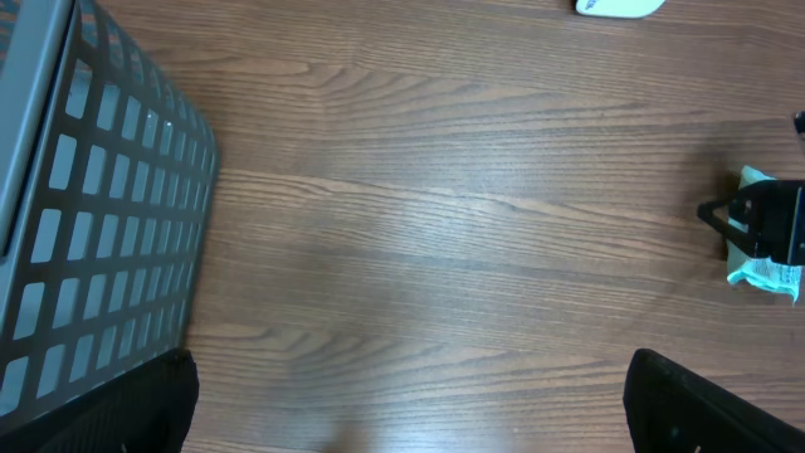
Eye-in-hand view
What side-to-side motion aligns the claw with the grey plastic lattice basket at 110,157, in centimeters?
16.7 cm to the left

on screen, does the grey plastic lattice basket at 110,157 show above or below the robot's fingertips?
above

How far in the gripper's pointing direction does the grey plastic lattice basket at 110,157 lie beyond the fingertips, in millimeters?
153 mm

